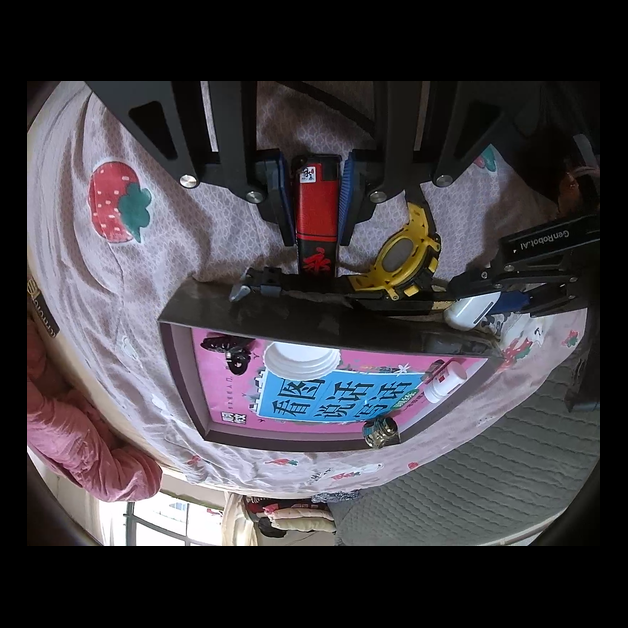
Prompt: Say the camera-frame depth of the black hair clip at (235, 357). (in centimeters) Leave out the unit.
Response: 13.6

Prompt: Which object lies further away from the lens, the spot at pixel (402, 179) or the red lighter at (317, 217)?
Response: red lighter at (317, 217)

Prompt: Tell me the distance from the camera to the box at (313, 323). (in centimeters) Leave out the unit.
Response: 12.3

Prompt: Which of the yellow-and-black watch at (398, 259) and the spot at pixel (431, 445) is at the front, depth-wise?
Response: yellow-and-black watch at (398, 259)

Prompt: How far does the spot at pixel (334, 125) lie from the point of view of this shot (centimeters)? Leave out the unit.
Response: 8.2

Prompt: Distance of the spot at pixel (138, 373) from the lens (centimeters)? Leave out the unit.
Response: 17.8

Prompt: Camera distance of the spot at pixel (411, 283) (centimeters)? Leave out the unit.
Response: 10.7

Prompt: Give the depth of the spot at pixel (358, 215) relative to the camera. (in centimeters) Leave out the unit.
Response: 9.3

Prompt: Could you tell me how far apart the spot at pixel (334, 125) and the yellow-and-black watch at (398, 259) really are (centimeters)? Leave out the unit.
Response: 7.8

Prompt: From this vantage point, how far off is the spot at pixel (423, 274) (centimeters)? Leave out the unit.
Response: 10.5

